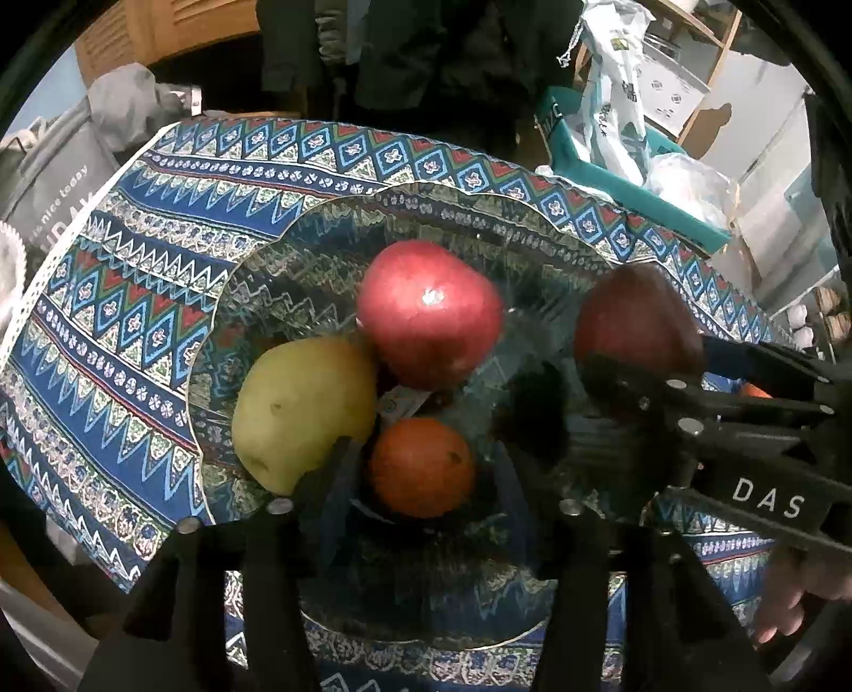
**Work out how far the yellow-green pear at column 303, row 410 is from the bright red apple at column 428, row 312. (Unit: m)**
Around 0.062m

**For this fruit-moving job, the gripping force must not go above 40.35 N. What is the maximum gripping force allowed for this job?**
40.35 N

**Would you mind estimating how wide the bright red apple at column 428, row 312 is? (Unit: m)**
Around 0.067m

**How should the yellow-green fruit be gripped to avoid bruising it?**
Gently, with light, even pressure

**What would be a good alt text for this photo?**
A black gripper holds a dark red fruit near a clear plate of other fruit on a patterned tablecloth.

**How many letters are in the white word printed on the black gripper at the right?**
Three letters

